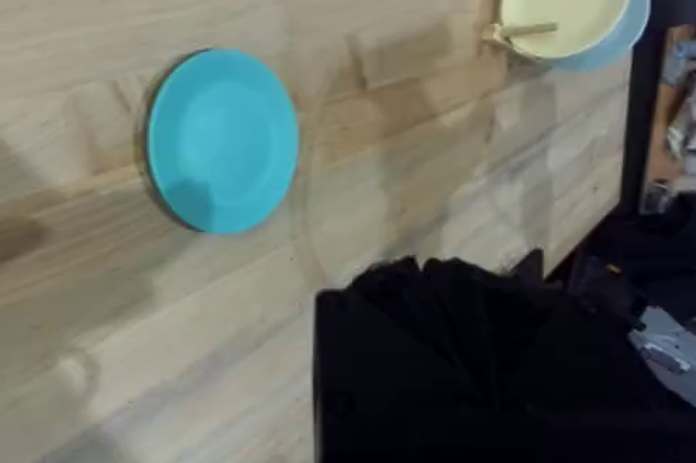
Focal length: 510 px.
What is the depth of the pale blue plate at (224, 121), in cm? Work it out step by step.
Actual size ≈ 11.3 cm
Edge pixels: (223, 49), (223, 232)
Size in pixels = 232 − 49 = 183 px
Distance = focal length × actual size / size in pixels = 510 × 11.3 / 183 = 31.5 cm
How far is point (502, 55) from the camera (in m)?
0.57
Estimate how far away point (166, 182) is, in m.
0.30
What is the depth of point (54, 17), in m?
0.25
